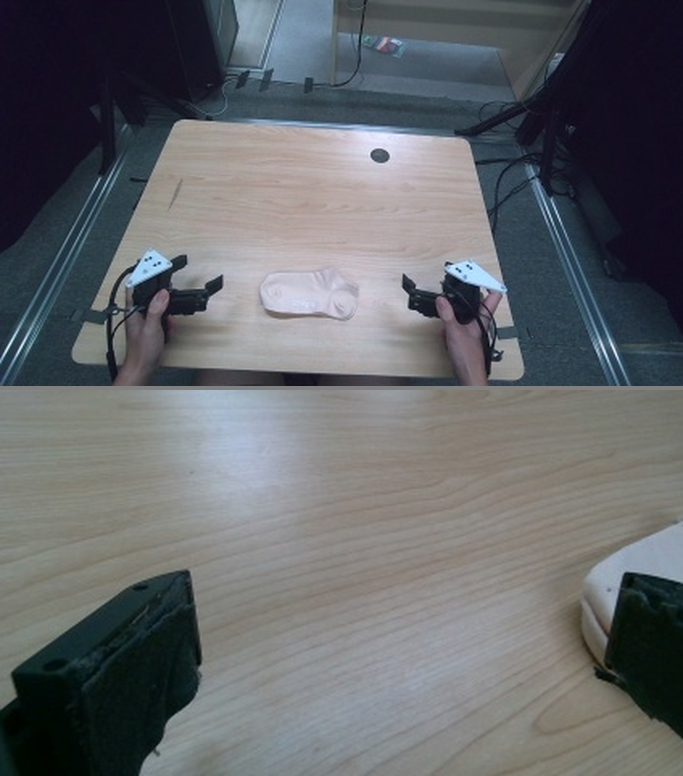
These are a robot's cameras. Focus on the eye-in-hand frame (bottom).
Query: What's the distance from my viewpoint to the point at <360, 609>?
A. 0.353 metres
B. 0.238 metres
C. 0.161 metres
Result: C.
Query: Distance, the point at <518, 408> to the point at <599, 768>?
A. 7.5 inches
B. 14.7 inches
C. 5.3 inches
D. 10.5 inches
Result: D.
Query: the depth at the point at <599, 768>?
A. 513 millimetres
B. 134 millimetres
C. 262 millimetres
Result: B.
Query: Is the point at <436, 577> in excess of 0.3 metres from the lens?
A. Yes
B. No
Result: B.
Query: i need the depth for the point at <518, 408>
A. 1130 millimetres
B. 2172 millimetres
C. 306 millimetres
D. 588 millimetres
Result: C.
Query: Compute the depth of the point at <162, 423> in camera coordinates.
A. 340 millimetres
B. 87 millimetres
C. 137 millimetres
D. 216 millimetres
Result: D.
